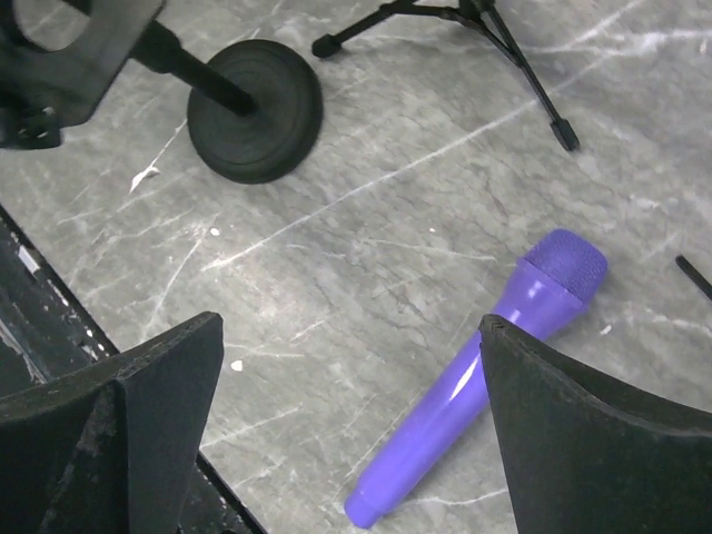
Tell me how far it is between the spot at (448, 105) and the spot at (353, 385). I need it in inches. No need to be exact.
Approx. 8 inches
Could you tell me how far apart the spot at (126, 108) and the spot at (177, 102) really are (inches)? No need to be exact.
Approx. 2 inches
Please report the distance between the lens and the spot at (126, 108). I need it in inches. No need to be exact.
Approx. 16 inches
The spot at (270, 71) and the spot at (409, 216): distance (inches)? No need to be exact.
Approx. 6 inches
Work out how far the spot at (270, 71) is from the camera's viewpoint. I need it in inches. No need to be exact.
Approx. 14 inches
